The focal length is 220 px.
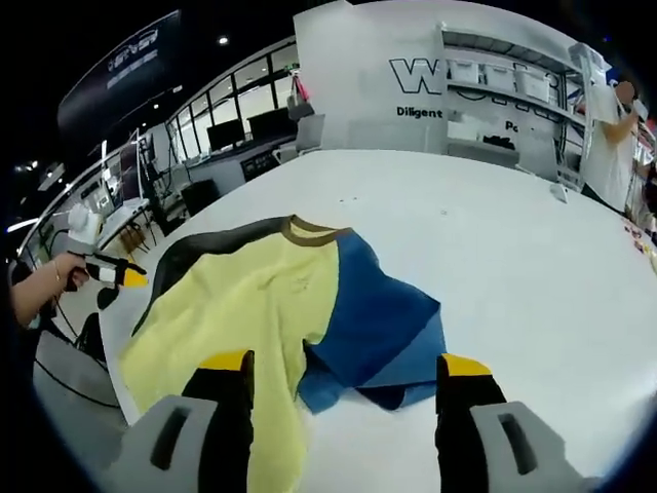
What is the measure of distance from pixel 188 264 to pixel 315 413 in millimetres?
367

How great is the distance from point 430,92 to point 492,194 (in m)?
2.147

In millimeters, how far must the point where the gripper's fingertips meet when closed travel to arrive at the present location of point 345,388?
91

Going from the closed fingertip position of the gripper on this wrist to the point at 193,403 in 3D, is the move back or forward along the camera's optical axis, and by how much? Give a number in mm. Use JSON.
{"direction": "back", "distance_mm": 76}

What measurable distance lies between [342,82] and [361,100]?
1.087 feet

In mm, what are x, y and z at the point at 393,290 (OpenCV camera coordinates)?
(67, 42, 270)

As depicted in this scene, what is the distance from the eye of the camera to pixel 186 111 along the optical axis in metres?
3.498

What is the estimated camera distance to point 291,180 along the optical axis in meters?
0.716

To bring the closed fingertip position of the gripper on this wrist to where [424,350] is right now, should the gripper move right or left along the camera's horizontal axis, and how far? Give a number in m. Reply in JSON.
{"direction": "right", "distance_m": 0.069}

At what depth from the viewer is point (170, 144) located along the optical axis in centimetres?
393.0

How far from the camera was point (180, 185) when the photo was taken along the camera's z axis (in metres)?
3.637

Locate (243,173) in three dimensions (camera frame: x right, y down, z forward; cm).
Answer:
(-98.4, -85.2, 190.9)

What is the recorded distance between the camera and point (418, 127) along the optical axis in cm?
91.9

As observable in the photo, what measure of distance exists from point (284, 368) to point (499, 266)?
33.9 centimetres

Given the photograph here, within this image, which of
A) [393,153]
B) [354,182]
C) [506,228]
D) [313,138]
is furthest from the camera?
[313,138]

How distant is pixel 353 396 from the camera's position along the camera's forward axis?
17.9cm

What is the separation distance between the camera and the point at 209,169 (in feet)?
6.588

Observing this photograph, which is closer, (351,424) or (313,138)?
(351,424)

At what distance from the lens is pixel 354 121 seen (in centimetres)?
104.3

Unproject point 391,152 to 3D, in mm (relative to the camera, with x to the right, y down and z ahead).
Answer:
(233, -488, 905)

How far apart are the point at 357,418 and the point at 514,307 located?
9.49 inches

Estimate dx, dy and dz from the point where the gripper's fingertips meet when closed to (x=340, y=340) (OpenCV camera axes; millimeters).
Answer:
(-12, 32, 90)

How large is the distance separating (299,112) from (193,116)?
3.920 m

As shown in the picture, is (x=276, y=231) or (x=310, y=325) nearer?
(x=310, y=325)

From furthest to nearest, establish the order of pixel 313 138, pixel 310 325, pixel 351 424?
pixel 313 138 > pixel 310 325 > pixel 351 424

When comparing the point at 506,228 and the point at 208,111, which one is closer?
the point at 506,228

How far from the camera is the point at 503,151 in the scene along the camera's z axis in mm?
1290
